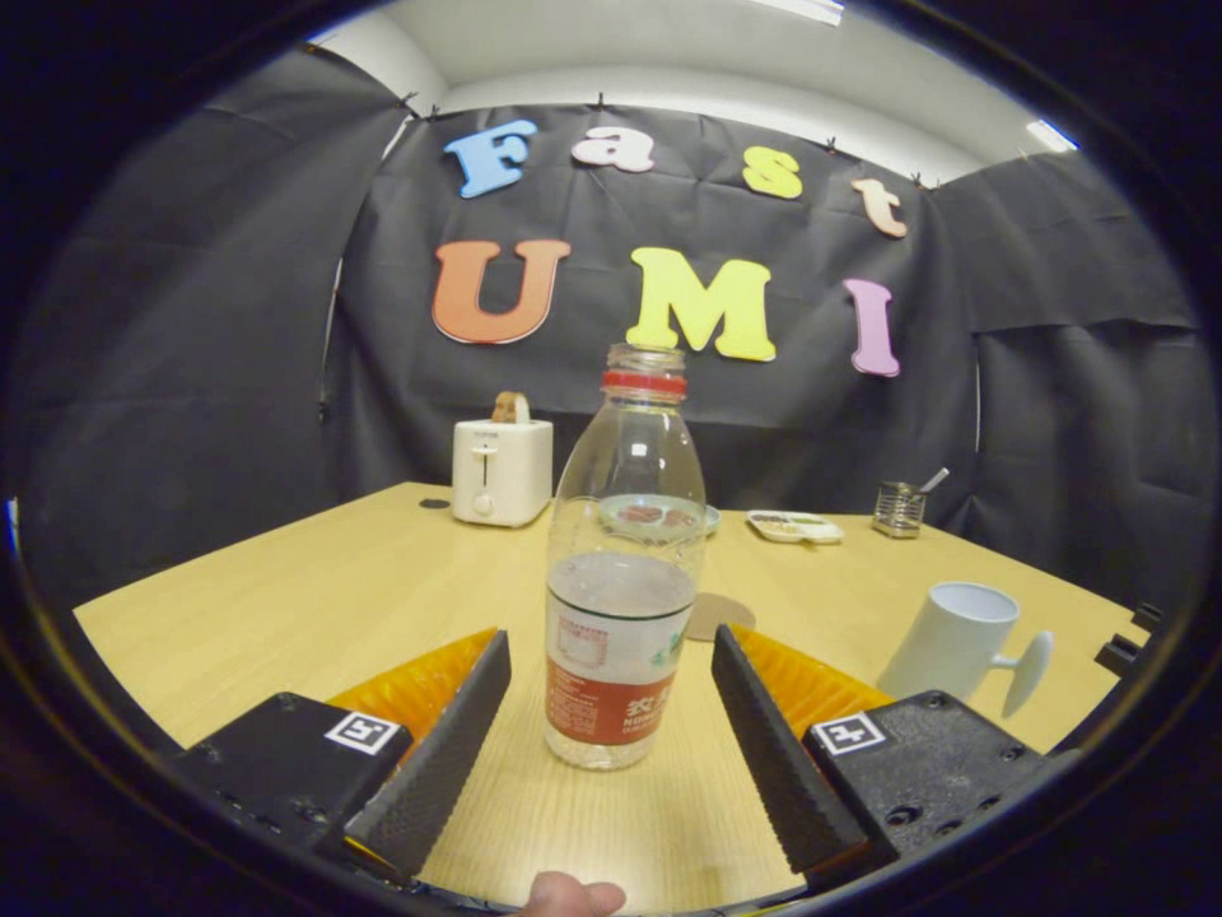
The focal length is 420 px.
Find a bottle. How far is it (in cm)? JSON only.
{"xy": [630, 498], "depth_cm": 14.3}
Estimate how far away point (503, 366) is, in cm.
82.7
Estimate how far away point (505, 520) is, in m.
0.58
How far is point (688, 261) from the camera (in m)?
0.85
